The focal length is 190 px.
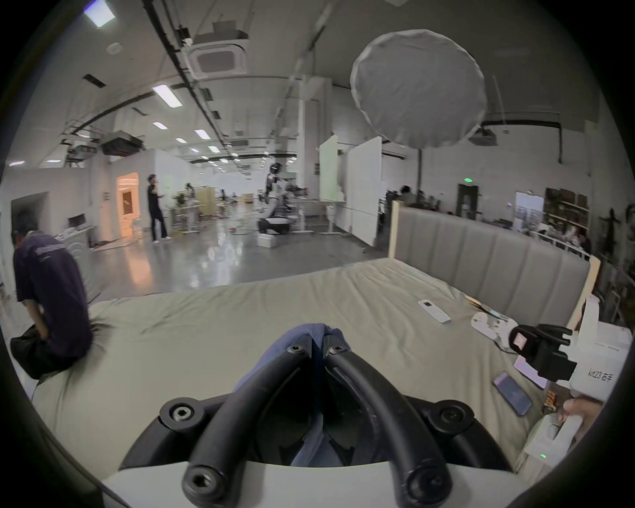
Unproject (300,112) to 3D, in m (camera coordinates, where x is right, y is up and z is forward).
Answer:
(-0.563, 4.646, 5.007)

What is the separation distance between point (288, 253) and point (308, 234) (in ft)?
4.048

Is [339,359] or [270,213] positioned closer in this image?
[339,359]

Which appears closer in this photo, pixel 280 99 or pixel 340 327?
pixel 340 327

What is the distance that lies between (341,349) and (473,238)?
908mm

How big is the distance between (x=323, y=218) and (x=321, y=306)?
4.993 meters

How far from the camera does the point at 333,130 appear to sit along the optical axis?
557.1 centimetres

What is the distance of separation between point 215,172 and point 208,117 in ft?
7.182

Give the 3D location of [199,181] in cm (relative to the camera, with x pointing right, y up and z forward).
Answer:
(-452.0, 282.2, 593.5)

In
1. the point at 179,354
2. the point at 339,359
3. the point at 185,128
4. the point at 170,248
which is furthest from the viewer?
the point at 185,128

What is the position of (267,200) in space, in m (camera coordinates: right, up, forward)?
(-1.139, 1.238, 4.060)

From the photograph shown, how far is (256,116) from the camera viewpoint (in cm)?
557.4

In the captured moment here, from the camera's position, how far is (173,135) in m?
4.643

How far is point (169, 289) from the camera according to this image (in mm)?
1700

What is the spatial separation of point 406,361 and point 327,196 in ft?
13.173

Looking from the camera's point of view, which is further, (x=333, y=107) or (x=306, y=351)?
(x=333, y=107)

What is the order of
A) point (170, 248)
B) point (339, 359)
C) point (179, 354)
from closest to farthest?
point (339, 359) → point (179, 354) → point (170, 248)

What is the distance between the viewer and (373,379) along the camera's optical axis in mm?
63

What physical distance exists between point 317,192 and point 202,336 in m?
5.657

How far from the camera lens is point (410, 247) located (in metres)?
1.046

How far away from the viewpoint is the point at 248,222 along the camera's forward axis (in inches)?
207.61

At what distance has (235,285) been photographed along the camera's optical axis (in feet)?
2.904

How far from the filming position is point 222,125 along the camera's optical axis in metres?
5.632
